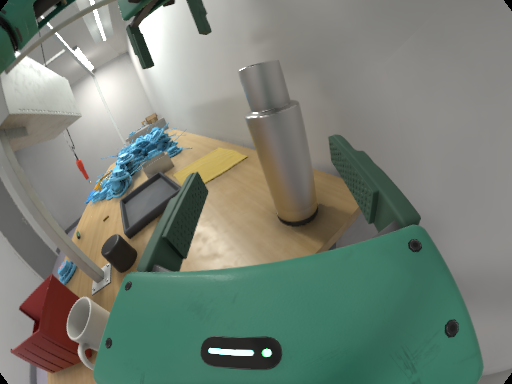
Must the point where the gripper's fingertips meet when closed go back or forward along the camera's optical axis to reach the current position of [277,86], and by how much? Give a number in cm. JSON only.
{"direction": "forward", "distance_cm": 5.2}

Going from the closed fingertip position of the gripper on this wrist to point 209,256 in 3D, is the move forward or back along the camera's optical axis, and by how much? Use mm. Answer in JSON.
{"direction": "forward", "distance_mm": 173}

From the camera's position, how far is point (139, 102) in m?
3.023

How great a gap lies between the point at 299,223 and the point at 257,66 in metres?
0.241

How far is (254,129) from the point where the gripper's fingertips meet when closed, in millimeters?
101

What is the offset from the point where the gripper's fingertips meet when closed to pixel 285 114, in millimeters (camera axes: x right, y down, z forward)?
(28, -70, 61)

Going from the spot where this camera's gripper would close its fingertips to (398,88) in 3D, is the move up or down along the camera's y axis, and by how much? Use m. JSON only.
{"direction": "up", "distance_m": 0.130}

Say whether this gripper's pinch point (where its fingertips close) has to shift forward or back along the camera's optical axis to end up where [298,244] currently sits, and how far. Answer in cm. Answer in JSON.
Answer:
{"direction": "forward", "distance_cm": 13.9}

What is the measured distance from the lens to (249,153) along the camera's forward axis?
626 millimetres

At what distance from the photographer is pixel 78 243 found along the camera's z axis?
53.1cm

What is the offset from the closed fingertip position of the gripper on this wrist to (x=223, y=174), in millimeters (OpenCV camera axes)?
(-104, -32, 415)

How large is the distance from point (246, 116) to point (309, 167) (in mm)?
113

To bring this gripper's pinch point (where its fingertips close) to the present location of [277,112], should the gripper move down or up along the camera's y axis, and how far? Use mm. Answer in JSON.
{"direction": "up", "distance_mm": 71}

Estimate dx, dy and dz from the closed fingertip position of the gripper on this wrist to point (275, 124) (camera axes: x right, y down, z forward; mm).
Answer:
(17, -59, 67)

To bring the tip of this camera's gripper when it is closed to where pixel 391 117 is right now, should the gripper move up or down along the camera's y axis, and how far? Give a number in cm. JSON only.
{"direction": "up", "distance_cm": 9.7}

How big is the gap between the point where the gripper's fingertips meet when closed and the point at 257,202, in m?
0.261

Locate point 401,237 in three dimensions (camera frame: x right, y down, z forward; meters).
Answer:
(0.039, 0.012, 0.039)

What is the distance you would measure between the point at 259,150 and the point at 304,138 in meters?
0.062

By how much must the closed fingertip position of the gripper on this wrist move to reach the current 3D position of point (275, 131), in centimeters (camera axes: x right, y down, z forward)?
(1.7, -5.2, 7.2)

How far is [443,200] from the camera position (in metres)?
0.204
